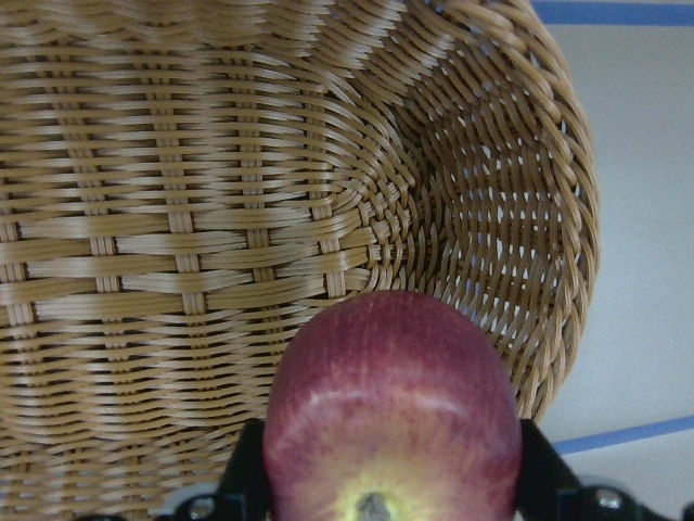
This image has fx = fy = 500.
Determine whether the apple @ (394, 423) is within 6.8 centimeters of the end-effector fingertips. (Y/N)
Y
